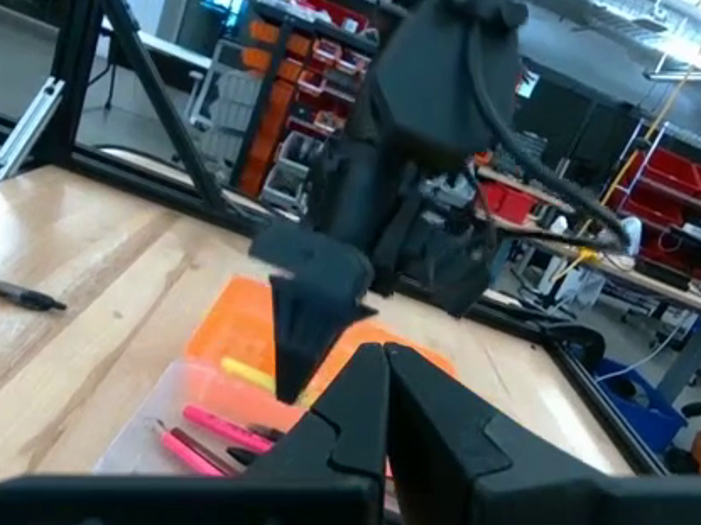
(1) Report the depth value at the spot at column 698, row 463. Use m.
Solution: 2.450
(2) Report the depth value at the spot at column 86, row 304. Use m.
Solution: 0.436
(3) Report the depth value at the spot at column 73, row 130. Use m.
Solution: 0.684
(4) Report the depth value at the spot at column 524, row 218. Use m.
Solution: 2.509
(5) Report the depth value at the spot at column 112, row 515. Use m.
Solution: 0.033
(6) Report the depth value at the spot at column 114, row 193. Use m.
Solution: 0.684
